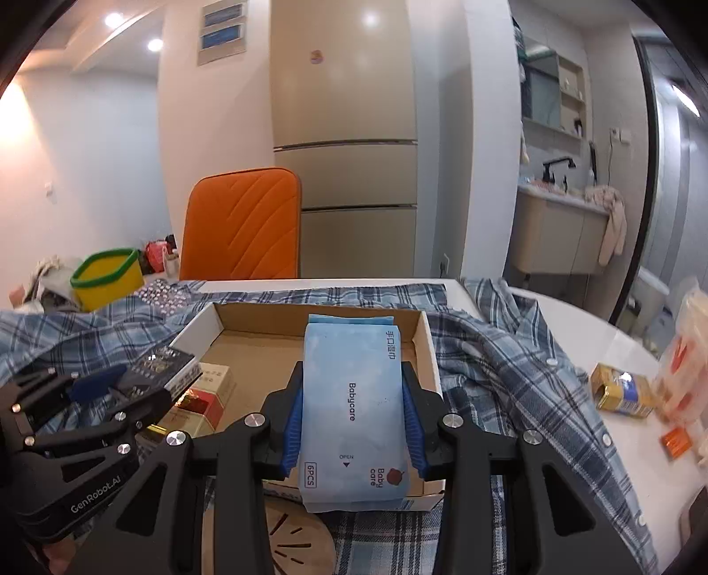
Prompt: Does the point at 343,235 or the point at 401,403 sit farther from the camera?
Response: The point at 343,235.

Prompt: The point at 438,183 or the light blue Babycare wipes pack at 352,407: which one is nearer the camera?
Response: The light blue Babycare wipes pack at 352,407.

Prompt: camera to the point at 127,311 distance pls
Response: 29.8 centimeters.

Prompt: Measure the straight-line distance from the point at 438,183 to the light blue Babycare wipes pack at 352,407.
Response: 153.1 centimeters.

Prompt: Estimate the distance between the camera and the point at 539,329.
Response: 27.3 centimeters.

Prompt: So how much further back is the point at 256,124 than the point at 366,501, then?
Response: 110.9 centimeters.

